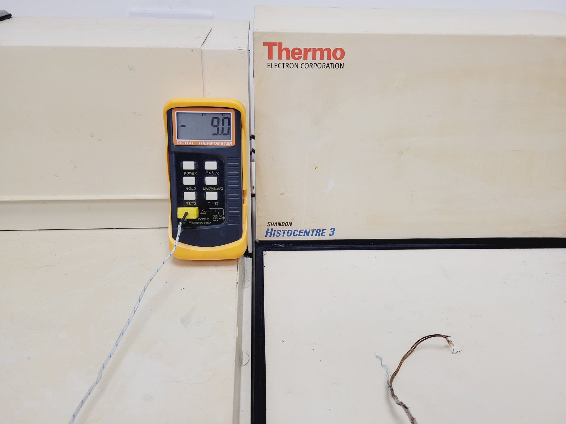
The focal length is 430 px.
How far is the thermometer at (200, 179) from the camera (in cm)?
40.0
